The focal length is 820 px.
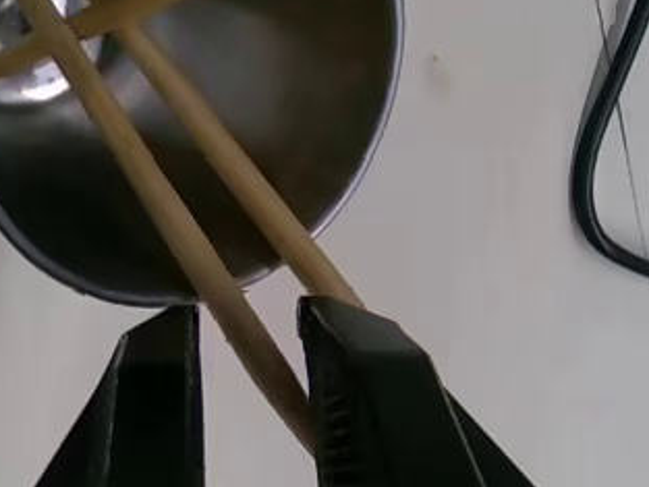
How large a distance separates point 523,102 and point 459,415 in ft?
0.71

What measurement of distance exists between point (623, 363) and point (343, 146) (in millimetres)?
238

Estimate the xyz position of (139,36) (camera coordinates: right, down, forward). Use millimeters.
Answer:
(-29, -32, 125)

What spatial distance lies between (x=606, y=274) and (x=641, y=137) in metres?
0.05

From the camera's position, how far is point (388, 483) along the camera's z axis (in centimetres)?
6.7

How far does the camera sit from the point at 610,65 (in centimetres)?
29.4

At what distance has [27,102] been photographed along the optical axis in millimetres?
160

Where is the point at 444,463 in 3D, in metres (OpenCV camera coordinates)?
(0.010, 0.018, 0.069)

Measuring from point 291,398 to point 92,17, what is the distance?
0.07 meters

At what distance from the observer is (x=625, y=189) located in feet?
1.03

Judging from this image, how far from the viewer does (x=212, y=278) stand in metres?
0.10

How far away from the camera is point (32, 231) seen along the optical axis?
110 mm

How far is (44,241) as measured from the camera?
0.359ft

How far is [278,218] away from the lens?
0.11 metres

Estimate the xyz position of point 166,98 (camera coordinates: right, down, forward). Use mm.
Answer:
(-24, -22, 124)

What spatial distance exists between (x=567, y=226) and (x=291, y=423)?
22.2 centimetres

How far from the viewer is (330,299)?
95 mm
